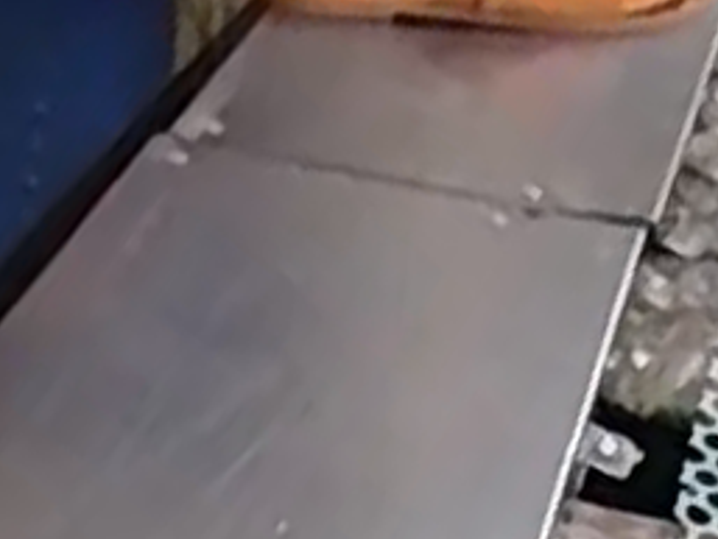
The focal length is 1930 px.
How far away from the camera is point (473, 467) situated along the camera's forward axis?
75.3 cm

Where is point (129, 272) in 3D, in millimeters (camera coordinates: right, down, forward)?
(-96, 2, 832)

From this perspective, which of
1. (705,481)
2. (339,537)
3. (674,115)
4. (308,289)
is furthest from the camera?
(674,115)

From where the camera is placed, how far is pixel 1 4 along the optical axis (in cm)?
163.5

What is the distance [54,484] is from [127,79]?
2.961ft

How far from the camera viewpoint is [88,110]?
5.319 feet

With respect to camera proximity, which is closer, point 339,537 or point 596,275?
point 339,537

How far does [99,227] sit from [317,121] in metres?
0.153

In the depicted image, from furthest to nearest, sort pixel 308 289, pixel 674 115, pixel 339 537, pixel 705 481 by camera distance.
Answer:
pixel 674 115 → pixel 308 289 → pixel 705 481 → pixel 339 537

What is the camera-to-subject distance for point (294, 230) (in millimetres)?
900

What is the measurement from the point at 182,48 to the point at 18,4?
160mm

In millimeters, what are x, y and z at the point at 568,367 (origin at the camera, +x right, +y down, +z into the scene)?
(90, 42, 828)

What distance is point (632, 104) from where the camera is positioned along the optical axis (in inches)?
39.76

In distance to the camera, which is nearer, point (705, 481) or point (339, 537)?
point (339, 537)

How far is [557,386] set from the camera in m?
0.818

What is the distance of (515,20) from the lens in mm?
1076

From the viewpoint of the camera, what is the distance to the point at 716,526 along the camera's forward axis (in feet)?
2.452

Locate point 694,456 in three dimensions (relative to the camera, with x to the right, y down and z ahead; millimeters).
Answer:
(138, 77, 786)

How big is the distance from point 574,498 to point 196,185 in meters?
0.261

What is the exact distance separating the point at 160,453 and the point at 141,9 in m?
0.878

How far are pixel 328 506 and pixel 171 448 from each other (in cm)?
7.0

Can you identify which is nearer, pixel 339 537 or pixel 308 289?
pixel 339 537

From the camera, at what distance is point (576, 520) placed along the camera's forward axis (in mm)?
752
